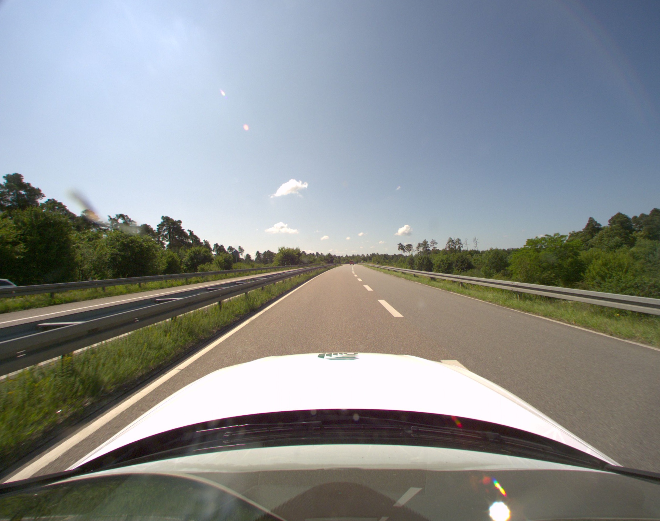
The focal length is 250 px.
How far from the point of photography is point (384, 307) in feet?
26.5

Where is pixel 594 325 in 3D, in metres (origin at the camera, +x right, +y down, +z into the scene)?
(5.68, 1.44, 5.39)

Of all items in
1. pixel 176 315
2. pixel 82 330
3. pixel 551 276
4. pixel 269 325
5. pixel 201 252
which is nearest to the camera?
pixel 82 330

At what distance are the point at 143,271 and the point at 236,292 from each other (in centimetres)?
3876

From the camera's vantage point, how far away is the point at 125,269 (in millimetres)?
33893

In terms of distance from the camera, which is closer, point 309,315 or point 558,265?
point 309,315

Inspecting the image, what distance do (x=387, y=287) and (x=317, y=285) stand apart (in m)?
4.32

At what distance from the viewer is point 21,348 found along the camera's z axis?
234cm

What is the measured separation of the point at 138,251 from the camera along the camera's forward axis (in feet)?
116

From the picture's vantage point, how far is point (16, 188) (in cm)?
3984

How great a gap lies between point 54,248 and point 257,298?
28690 mm

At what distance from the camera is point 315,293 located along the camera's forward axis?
1193 centimetres

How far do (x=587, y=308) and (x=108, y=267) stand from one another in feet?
152

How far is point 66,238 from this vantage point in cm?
2466

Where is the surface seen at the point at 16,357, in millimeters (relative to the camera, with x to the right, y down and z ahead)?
(-2995, 914, 2323)

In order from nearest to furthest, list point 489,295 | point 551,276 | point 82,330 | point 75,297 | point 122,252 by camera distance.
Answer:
point 82,330, point 489,295, point 75,297, point 122,252, point 551,276

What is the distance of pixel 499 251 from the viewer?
70.9 metres

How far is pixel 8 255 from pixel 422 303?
3150 cm

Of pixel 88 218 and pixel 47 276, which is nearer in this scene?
pixel 47 276

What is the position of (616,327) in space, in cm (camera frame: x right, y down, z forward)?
(574, 138, 503)

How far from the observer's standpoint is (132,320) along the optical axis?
367cm

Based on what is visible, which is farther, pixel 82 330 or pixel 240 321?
pixel 240 321

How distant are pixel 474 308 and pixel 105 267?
144 ft
